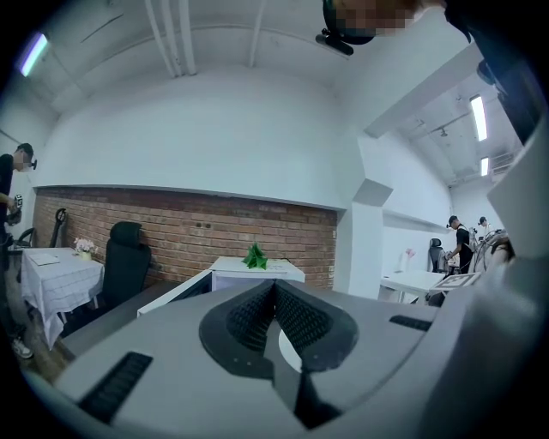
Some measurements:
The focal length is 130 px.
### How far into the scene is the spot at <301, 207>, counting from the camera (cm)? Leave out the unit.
103.1

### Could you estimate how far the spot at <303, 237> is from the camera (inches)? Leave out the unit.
39.5

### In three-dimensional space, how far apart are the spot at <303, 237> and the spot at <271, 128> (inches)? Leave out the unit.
35.7

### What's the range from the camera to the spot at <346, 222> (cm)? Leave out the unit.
97.3

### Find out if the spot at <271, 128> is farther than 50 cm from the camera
yes

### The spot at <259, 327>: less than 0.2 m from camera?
yes

